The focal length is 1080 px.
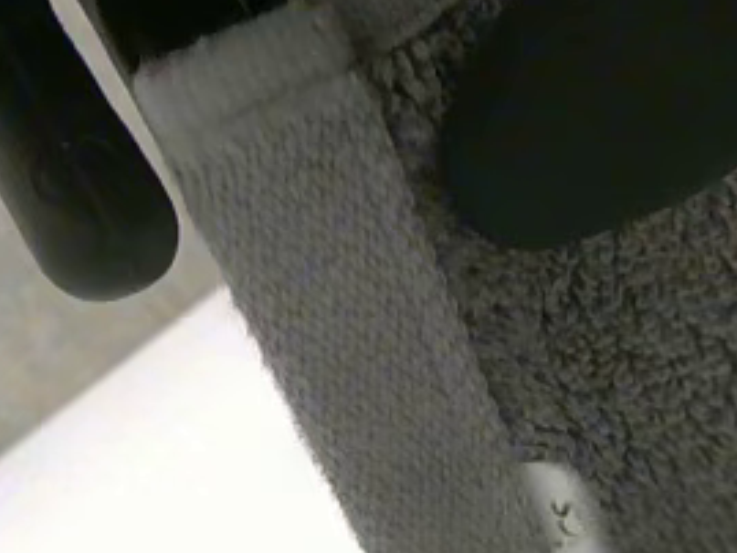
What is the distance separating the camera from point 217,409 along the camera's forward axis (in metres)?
0.49

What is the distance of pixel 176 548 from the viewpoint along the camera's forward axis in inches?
15.67

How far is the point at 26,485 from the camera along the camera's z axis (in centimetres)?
56.8

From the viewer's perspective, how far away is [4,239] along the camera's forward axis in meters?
0.62

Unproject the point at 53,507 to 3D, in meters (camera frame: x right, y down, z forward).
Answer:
(-0.150, 0.110, 0.514)

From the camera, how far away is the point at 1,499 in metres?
0.58

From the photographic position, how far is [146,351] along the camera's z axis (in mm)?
640

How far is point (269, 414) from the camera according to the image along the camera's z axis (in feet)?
1.48

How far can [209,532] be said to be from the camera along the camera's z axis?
0.39 m

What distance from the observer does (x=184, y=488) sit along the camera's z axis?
0.44 m
